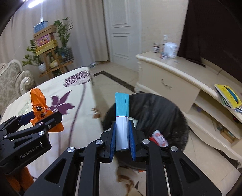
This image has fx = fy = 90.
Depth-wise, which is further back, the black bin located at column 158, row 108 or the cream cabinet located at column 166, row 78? the cream cabinet
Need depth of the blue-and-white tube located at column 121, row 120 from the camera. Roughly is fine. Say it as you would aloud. twelve centimetres
